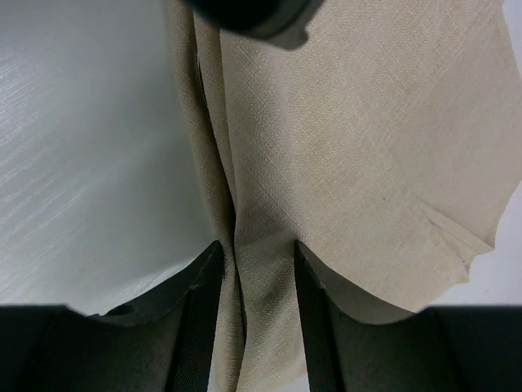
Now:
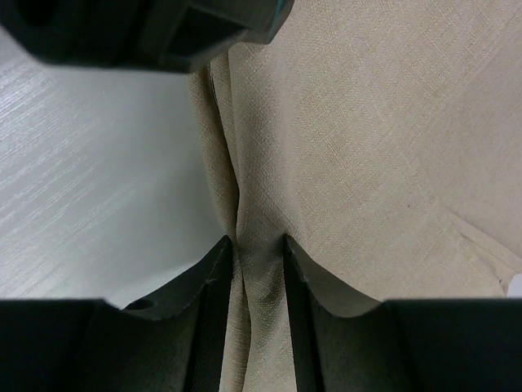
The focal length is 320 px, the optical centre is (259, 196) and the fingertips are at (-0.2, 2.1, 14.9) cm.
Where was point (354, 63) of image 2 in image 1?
[333, 65]
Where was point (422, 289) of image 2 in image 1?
[396, 276]
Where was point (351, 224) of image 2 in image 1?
[332, 219]
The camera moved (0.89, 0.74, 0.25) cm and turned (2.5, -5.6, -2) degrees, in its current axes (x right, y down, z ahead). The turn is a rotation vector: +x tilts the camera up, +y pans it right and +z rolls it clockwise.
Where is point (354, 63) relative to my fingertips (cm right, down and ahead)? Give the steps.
Match in image 1: (333, 65)
Lens distortion: small
Corrected for the turn = (333, 65) rotated by (-2.5, 5.6, 2) degrees = (370, 81)
Parallax in y = 81 - 63 = 18 px
Pixels from centre = 81 - 196 = -115 px
Depth = (focal length · move down - pixels from centre · move ahead) / parallax = (320 · 0.74 - (-115) · 0.25) / 18 = (236.8 - (-28.75)) / 18 = 265.55 / 18 = 14.8 cm
Right of the camera = (x - centre x) · depth / focal length = (354 - 259) · 14.8 / 320 = 4.4 cm
Down from the camera = (y - centre y) · depth / focal length = (63 - 196) · 14.8 / 320 = -6.2 cm
Offset = (right, down, depth) - fingertips = (4.4, -6.2, 14.8) - (-0.2, 2.1, 14.9) = (4.6, -8.3, -0.1) cm
Between the fingers? no
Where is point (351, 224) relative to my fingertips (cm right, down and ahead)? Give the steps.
Match in image 1: (332, 219)
Lens distortion: small
Corrected for the turn = (332, 219) rotated by (-2.5, 5.6, 2) degrees = (365, 237)
Parallax in x = 365 - 351 = 14 px
Pixels from centre = 365 - 259 = 106 px
Depth = (focal length · move right - pixels from centre · move ahead) / parallax = (320 · 0.89 - 106 · 0.25) / 14 = (284.8 - 26.5) / 14 = 258.3 / 14 = 18.4 cm
Right of the camera = (x - centre x) · depth / focal length = (351 - 259) · 18.4 / 320 = 5.3 cm
Down from the camera = (y - centre y) · depth / focal length = (224 - 196) · 18.4 / 320 = 1.6 cm
Offset = (right, down, depth) - fingertips = (5.3, 1.6, 18.4) - (-0.2, 2.1, 14.9) = (5.5, -0.5, 3.5) cm
Between the fingers? no
